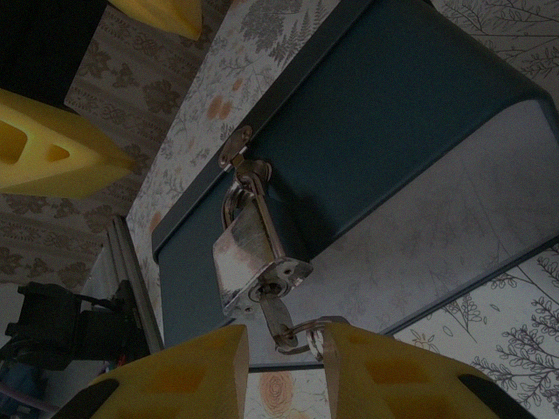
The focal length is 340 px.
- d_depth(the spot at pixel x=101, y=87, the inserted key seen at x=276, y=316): 51.8cm
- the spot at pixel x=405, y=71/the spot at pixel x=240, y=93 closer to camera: the spot at pixel x=405, y=71
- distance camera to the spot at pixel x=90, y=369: 55.8cm
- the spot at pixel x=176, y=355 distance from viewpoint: 7.3cm
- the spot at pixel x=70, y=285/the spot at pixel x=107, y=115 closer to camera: the spot at pixel x=107, y=115
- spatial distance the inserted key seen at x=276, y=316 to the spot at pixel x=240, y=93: 40.8cm
